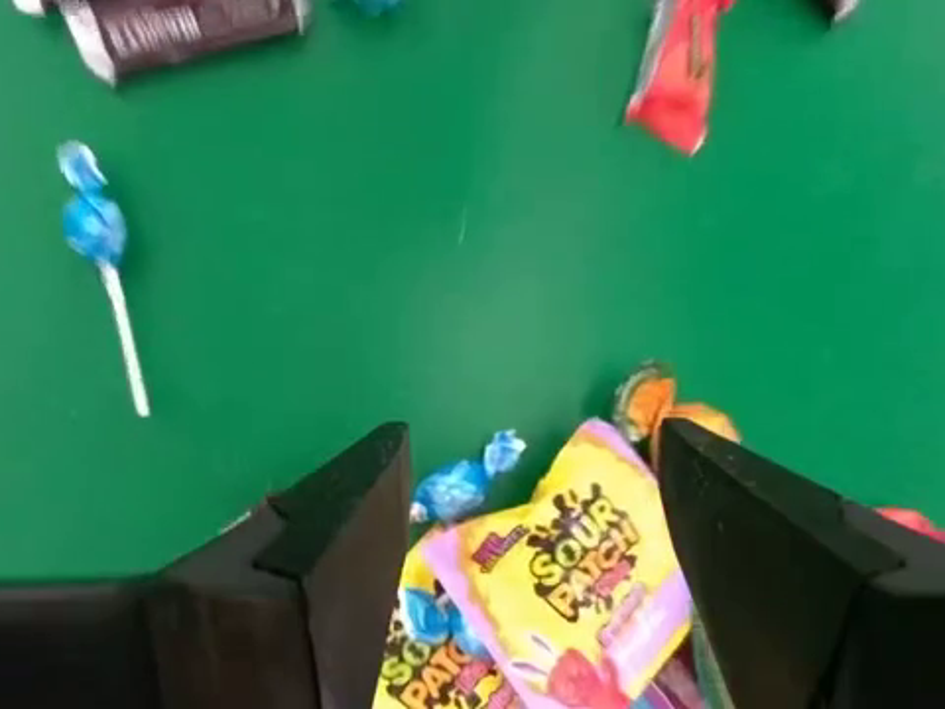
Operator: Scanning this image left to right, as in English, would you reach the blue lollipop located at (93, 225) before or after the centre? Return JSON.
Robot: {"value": "before"}
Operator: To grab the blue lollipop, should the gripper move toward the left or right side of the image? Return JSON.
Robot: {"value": "left"}
